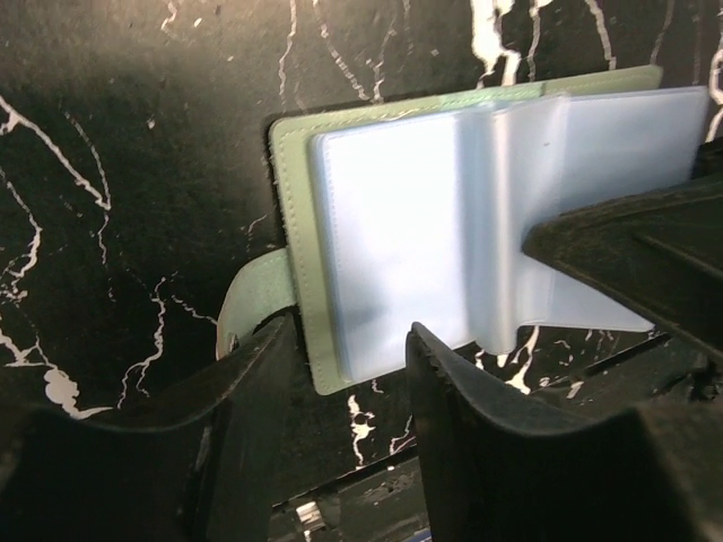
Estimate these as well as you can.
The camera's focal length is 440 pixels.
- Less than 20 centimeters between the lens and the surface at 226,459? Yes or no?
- yes
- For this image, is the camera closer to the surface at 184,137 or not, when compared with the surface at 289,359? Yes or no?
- yes
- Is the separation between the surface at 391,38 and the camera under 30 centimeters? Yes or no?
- yes
